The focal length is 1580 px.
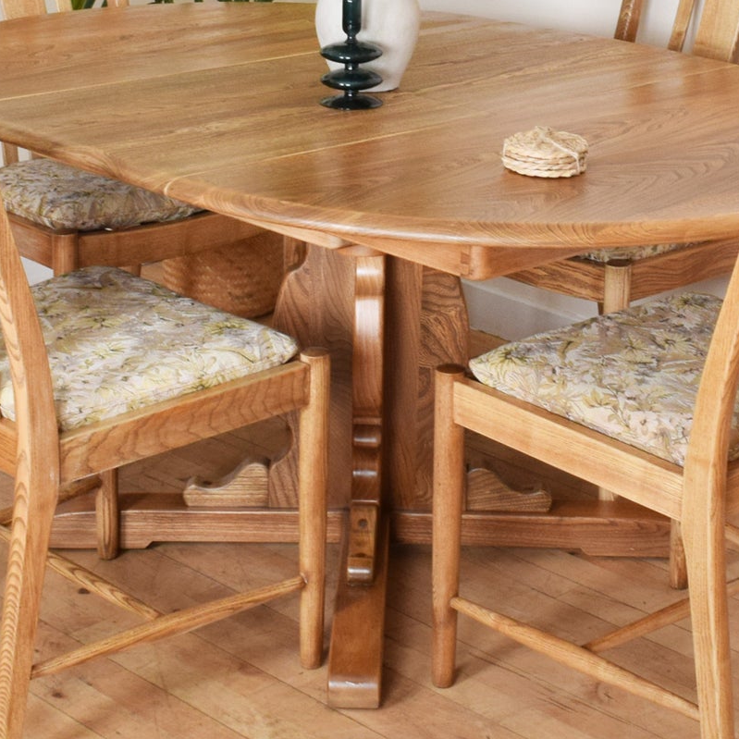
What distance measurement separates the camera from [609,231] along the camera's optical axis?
67.8 inches

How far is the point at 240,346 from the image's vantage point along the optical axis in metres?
2.05

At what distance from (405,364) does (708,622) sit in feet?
2.57

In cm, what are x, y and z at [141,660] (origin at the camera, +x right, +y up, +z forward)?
(-32, -41, 226)

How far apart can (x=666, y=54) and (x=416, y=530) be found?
886 millimetres

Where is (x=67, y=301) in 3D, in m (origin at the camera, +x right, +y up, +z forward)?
(-0.41, 0.09, 2.15)

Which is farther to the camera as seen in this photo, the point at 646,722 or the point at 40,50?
the point at 40,50

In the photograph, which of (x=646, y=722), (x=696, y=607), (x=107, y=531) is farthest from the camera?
(x=107, y=531)

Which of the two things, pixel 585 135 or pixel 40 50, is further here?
pixel 40 50

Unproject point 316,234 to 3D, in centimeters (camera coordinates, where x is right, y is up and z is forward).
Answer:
(-6, 16, 183)

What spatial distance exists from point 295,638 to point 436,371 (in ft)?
1.67

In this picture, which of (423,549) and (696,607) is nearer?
(696,607)

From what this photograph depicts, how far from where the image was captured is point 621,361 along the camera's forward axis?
198 centimetres

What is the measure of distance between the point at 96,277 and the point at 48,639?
1.73 ft

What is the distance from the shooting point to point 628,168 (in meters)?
1.93

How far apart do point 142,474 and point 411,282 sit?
70 centimetres

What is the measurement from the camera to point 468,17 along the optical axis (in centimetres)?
285

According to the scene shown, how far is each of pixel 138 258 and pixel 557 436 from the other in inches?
36.9

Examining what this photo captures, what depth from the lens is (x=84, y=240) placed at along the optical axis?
253cm

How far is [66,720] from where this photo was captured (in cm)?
212

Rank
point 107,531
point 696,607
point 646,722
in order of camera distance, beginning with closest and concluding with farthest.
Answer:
point 696,607, point 646,722, point 107,531

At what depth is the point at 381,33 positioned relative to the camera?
222 cm

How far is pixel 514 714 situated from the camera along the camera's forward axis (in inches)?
84.4
